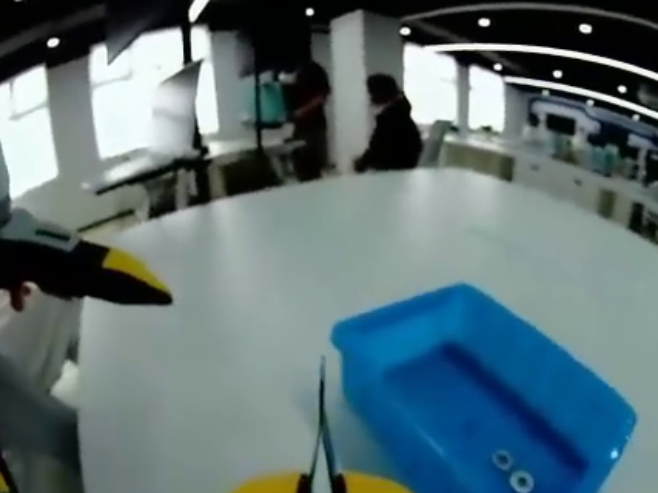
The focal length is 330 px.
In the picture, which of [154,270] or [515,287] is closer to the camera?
[515,287]

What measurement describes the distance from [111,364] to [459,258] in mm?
418

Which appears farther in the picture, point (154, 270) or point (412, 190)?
point (412, 190)

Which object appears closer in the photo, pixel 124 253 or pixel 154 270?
pixel 124 253

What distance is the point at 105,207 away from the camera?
130.95 inches

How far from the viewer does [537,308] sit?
0.978 ft

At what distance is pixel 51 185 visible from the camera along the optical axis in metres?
2.841

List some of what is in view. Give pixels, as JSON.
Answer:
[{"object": "tweezers", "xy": [319, 419]}]

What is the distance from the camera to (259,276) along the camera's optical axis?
1.211 ft

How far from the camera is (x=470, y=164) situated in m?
3.037

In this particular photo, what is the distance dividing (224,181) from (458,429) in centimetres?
270.0

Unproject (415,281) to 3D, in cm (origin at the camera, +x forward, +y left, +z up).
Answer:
(35.2, -9.6, -3.6)

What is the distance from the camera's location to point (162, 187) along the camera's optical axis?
1.962 m

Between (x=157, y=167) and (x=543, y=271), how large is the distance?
2.492 feet

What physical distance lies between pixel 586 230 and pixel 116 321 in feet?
2.889

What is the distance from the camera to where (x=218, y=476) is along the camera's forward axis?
144 millimetres

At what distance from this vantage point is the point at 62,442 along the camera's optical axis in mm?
144

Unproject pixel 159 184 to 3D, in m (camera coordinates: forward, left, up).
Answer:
(1.942, 1.105, 0.461)
